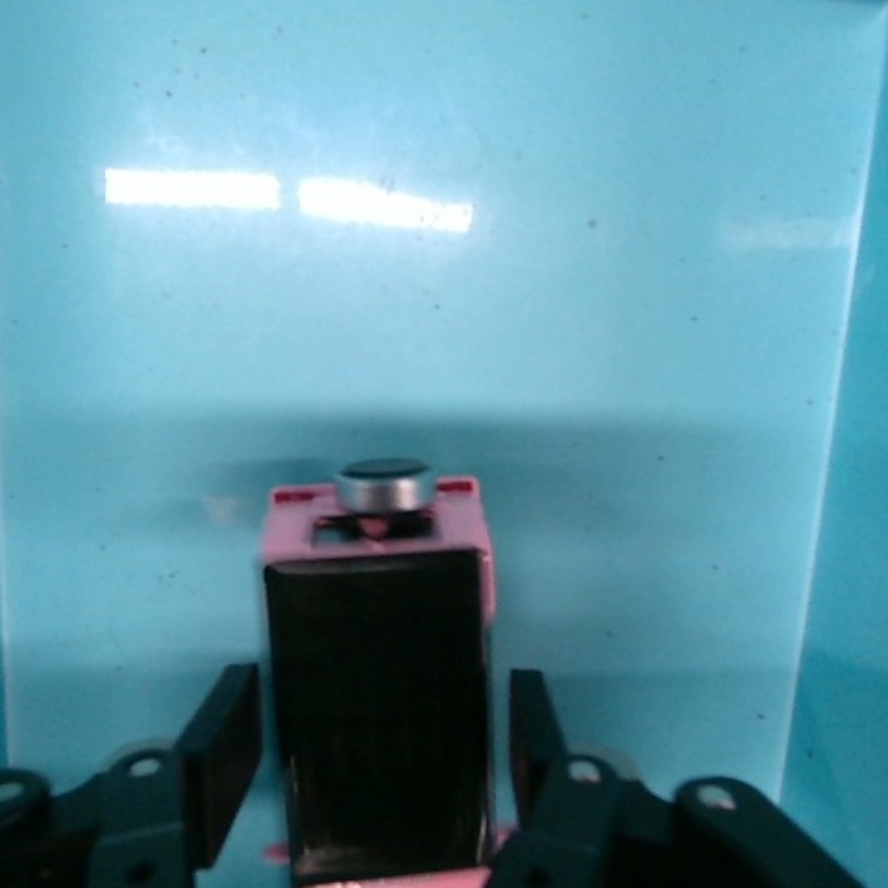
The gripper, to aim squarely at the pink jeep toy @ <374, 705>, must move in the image up.
